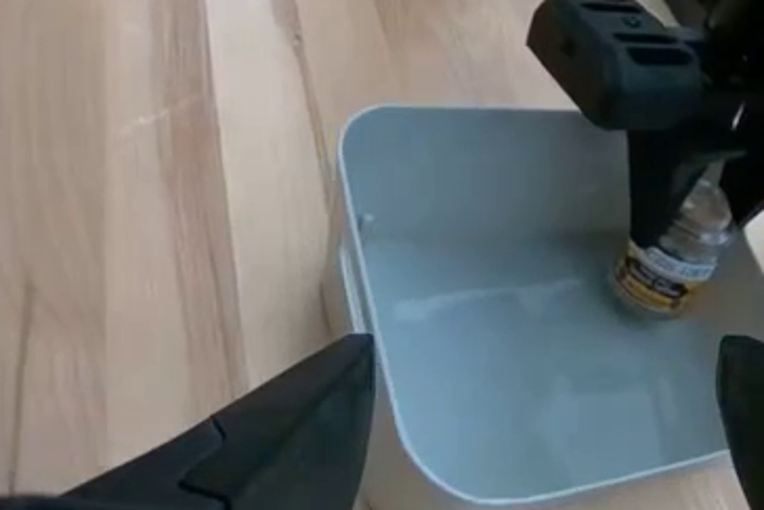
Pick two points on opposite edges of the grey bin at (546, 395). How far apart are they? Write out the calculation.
True size ≈ 15.5 cm
Opposite edges: (550, 111), (638, 476)
Size in pixels = √((638 - 550)² + (476 - 111)²) = 375 px
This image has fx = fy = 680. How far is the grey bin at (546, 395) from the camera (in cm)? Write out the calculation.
Distance from the camera = focal length · true size / size in pixels = 680 · 15.5 / 375 = 28.1 cm
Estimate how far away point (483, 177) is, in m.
0.285
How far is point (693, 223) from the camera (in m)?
0.283
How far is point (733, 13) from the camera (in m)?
0.224
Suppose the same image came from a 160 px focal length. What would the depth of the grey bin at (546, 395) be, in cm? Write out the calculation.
Distance from the camera = focal length · true size / size in pixels = 160 · 15.5 / 375 = 6.6 cm
